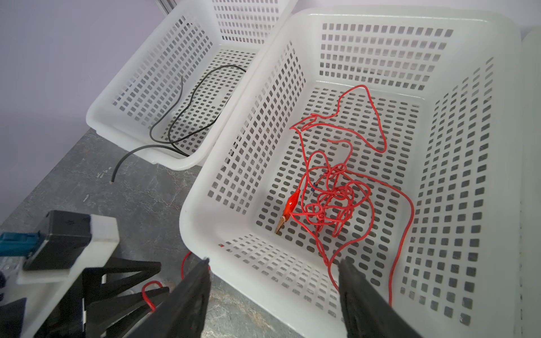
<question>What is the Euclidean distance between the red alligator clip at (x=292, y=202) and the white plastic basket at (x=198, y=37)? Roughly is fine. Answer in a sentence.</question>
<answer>Measured in 3D, the distance from the red alligator clip at (x=292, y=202) to the white plastic basket at (x=198, y=37) is 41 centimetres.</answer>
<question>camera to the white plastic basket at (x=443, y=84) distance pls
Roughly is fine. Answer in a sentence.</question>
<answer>From the viewpoint of this photo, the white plastic basket at (x=443, y=84) is 26 centimetres away.</answer>
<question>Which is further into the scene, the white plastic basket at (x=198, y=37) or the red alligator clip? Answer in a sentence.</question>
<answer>Of the pair the white plastic basket at (x=198, y=37) and the red alligator clip, the one farther out is the white plastic basket.</answer>
